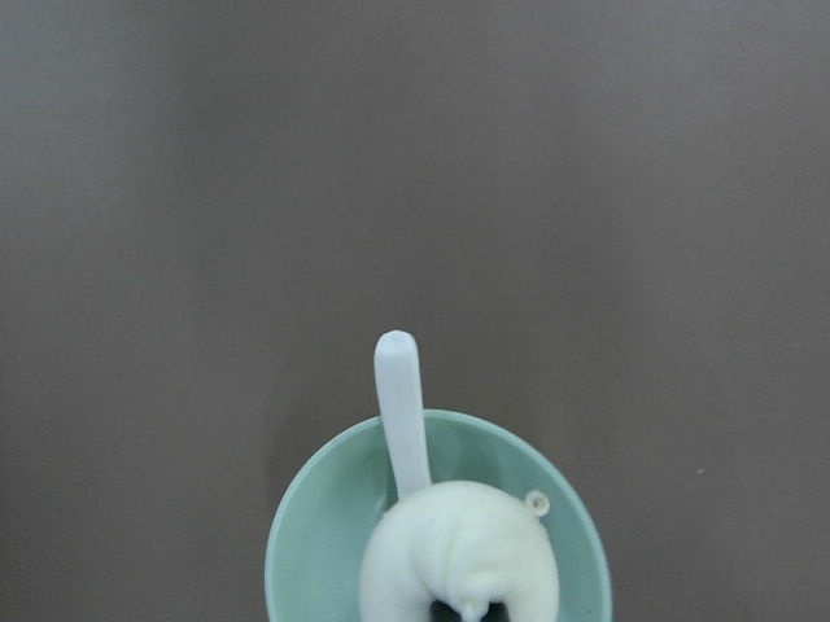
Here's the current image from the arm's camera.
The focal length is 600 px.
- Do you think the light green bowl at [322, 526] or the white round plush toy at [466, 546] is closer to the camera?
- the white round plush toy
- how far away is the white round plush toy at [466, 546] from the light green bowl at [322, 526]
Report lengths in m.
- 0.087 metres
